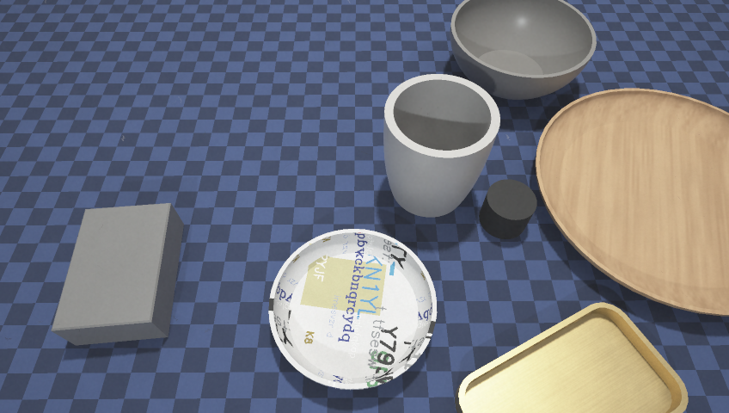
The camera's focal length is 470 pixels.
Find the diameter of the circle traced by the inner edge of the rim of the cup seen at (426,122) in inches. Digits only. 1.9
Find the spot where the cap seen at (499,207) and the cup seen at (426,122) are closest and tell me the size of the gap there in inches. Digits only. 0.3
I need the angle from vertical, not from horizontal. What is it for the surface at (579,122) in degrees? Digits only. 65
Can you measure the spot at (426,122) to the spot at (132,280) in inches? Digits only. 6.9
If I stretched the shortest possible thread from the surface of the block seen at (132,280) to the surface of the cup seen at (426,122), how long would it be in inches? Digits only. 4.6
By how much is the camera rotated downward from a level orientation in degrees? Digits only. 57
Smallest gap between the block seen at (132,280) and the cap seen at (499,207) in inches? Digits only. 6.7
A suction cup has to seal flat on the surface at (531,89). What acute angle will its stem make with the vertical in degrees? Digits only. 74
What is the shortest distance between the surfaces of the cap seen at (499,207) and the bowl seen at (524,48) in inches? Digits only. 2.6
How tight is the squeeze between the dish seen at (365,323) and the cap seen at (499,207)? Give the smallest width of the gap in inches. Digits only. 1.9
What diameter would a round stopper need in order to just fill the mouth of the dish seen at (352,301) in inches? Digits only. 3.0
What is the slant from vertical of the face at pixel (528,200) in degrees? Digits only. 90
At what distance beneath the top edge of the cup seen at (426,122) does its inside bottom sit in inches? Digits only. 2.1
